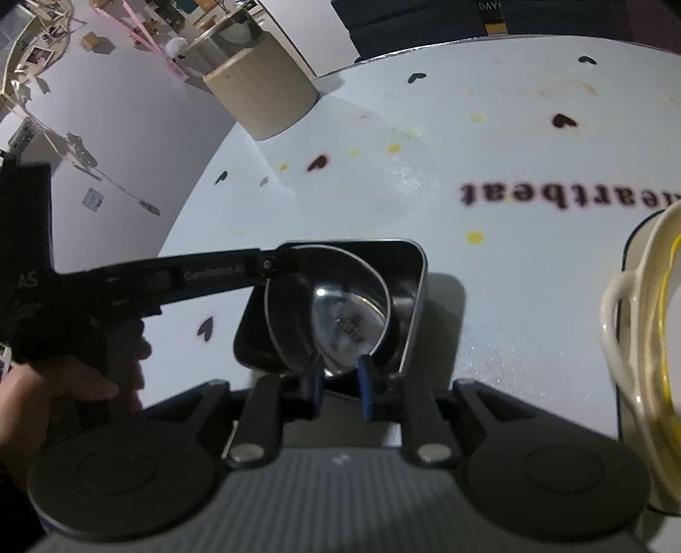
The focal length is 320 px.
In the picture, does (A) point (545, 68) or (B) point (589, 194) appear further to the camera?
(A) point (545, 68)

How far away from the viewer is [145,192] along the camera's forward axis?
81.6 centimetres

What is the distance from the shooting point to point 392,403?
87mm

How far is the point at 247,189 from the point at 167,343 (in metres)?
0.249

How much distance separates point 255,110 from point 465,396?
488 mm

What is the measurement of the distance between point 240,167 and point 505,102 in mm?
413

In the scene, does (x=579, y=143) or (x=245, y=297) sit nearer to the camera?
(x=579, y=143)

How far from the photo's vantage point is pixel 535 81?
0.262m

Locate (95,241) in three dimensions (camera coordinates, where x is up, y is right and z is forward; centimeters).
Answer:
(15.1, -72.9, 70.1)

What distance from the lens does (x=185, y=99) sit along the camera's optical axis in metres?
0.861

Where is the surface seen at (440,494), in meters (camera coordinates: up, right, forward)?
(-0.036, 0.017, 0.045)

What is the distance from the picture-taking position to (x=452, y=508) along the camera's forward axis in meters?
0.041

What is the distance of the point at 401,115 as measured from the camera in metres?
0.339

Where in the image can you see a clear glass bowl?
(341,298)

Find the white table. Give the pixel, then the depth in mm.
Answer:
[490, 306], 201 mm

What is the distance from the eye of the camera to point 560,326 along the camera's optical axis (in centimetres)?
17.0

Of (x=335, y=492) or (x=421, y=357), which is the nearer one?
(x=335, y=492)

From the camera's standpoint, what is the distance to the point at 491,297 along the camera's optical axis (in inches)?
8.01

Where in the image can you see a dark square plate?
(415, 272)

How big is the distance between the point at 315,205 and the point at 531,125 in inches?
9.92
